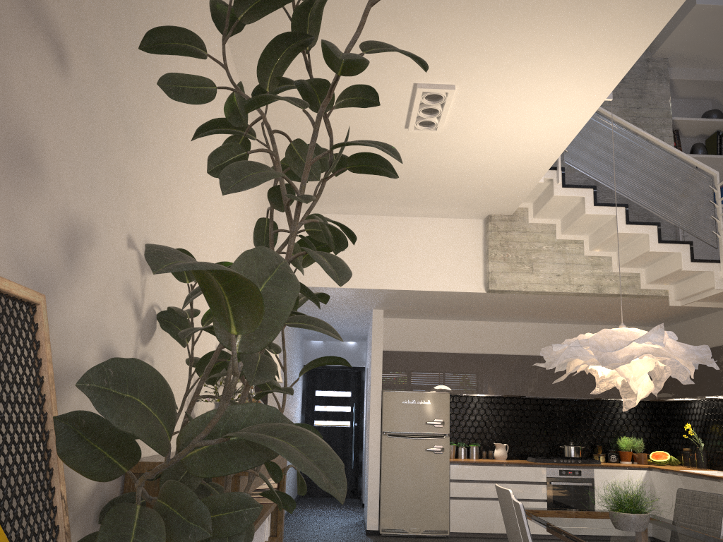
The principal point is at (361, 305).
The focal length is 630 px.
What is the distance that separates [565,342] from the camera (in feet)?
13.3

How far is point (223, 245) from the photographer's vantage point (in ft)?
12.6

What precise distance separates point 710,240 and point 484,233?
7.10 feet

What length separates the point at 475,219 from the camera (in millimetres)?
6858

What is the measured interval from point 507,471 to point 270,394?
3170 millimetres

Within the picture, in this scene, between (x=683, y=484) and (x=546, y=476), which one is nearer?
(x=683, y=484)

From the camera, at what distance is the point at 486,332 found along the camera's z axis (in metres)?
8.54

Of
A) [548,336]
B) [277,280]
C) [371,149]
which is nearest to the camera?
[277,280]

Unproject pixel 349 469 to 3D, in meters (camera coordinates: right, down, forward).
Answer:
(-0.20, 2.88, 10.96)

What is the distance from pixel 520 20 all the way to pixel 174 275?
2.41 metres

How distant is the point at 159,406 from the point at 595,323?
327 inches

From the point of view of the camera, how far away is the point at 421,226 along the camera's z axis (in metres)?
6.83

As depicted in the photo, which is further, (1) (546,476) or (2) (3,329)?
(1) (546,476)

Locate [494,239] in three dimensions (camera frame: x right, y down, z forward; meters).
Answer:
(1.41, -0.70, 6.64)

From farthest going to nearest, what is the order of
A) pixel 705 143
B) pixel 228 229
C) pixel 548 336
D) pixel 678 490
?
pixel 548 336 → pixel 705 143 → pixel 678 490 → pixel 228 229

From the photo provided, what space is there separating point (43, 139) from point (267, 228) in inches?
26.5

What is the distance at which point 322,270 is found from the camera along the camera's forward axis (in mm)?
6714

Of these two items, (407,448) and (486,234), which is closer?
(486,234)

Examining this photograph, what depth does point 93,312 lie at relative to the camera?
1.92 metres

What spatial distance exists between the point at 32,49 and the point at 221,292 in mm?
1039

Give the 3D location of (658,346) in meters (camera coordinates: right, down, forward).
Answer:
(1.92, 0.26, 4.04)

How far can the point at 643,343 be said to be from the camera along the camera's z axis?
12.6 ft

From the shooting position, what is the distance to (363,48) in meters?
1.38
